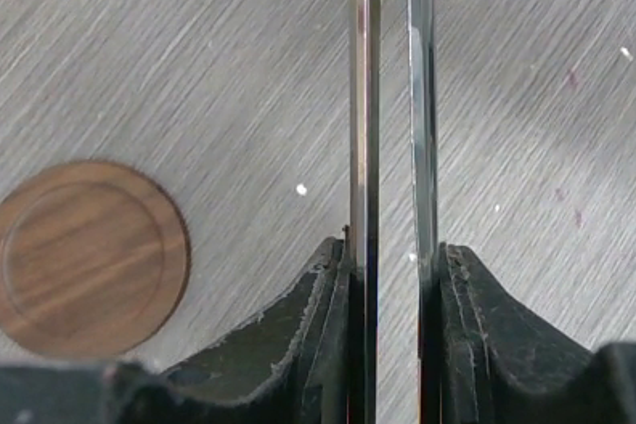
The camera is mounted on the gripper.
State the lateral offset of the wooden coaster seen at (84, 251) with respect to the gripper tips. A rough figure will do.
14 cm to the left
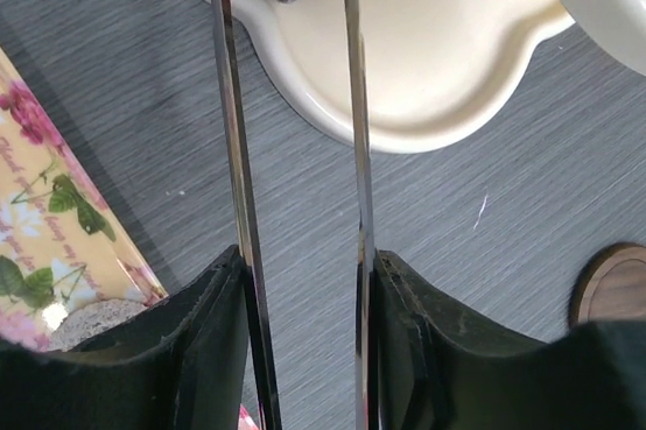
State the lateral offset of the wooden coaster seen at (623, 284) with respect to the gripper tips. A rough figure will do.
22 cm to the right
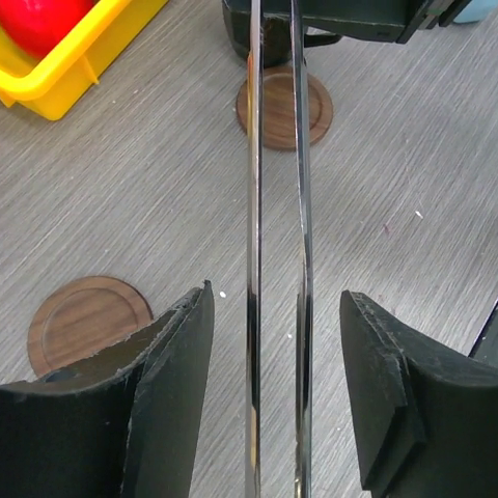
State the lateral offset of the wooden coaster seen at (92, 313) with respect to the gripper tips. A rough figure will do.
14 cm to the left
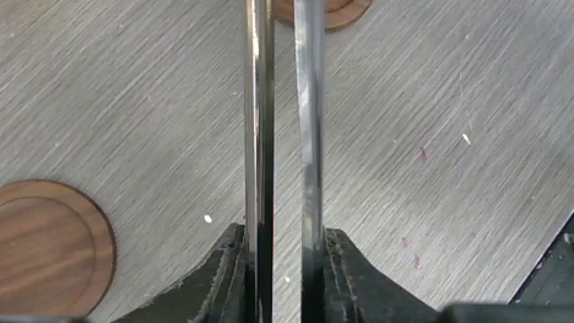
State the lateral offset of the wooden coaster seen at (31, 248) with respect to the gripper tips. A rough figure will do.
15 cm to the left
